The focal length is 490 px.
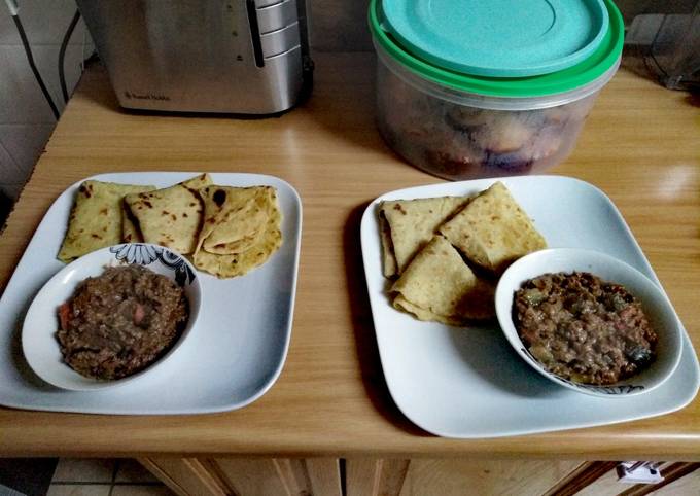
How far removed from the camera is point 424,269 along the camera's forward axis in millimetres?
605

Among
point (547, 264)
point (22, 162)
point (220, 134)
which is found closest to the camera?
point (547, 264)

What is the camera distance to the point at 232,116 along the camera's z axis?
849 millimetres

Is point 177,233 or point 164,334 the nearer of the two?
point 164,334

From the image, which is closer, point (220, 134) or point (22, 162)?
point (220, 134)

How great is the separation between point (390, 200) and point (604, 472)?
55 cm

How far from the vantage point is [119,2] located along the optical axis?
69 centimetres

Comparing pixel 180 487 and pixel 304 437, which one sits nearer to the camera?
pixel 304 437

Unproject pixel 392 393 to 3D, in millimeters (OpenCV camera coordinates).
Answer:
(45, 155, 521)

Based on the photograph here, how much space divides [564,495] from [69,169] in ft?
3.41

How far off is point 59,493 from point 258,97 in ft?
3.86

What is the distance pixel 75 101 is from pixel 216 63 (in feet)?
1.04

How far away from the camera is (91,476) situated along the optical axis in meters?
1.30

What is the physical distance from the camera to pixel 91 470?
1312 mm

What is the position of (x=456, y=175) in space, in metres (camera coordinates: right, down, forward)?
(0.16, -0.11, 0.75)

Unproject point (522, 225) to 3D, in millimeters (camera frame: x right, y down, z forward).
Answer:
(234, -30, 666)

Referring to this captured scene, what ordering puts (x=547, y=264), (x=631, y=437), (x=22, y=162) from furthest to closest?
1. (x=22, y=162)
2. (x=547, y=264)
3. (x=631, y=437)

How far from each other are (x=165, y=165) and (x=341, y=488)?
0.62 metres

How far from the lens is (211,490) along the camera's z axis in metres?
0.88

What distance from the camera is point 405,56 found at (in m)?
0.66

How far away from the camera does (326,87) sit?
2.99ft

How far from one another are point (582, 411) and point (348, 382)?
25 cm

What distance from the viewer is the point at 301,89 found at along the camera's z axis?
0.85 meters
